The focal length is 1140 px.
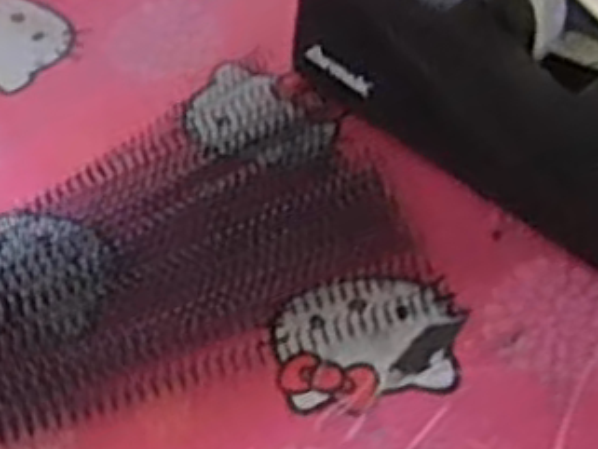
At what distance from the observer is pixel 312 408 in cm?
49.9

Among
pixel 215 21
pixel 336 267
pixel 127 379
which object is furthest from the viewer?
pixel 215 21

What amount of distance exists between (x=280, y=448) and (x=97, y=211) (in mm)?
146

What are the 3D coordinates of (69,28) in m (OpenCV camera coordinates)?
(-0.130, -0.111, 0.640)

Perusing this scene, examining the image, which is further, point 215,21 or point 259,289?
point 215,21

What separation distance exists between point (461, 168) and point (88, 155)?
0.186 meters

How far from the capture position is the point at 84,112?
596mm

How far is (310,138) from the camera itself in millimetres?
592

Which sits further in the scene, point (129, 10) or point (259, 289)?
point (129, 10)

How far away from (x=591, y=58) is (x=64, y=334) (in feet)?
0.872

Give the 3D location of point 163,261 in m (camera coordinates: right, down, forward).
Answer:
(-0.063, 0.017, 0.526)

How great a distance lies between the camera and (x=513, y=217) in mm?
566

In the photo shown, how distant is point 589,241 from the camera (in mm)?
544

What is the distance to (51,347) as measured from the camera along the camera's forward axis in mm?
499

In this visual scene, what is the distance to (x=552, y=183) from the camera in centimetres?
54.0

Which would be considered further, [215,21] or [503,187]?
[215,21]

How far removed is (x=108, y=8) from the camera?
2.148ft

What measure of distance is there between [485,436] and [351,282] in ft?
0.308

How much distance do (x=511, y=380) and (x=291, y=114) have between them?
180 mm

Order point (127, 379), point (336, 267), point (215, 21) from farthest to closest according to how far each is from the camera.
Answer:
1. point (215, 21)
2. point (336, 267)
3. point (127, 379)

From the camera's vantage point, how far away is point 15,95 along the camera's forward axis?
60.2cm

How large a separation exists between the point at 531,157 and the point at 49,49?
269mm

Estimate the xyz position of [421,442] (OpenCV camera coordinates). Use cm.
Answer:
(5.2, 9.3, 49.2)
